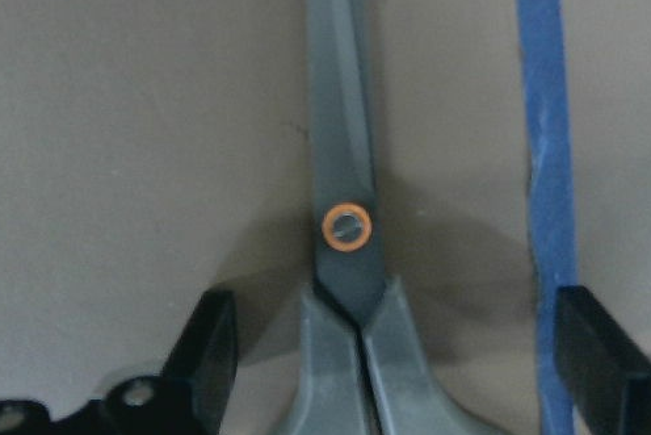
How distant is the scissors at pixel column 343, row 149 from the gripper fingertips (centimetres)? ~6.3 centimetres
